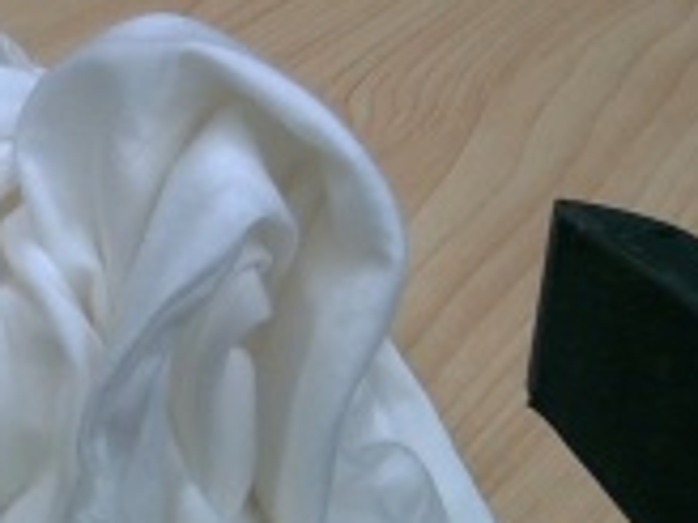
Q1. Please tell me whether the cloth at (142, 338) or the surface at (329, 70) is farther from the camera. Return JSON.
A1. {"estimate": "surface at (329, 70)"}

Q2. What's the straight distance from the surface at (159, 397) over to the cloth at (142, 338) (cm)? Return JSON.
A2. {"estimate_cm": 1.2}

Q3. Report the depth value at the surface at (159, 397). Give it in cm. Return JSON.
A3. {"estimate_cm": 13.4}

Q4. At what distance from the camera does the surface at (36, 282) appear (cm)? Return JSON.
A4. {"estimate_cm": 15.4}

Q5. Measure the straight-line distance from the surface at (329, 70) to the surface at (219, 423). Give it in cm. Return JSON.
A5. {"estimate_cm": 18.7}

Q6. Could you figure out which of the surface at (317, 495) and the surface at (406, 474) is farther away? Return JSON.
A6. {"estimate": "surface at (406, 474)"}

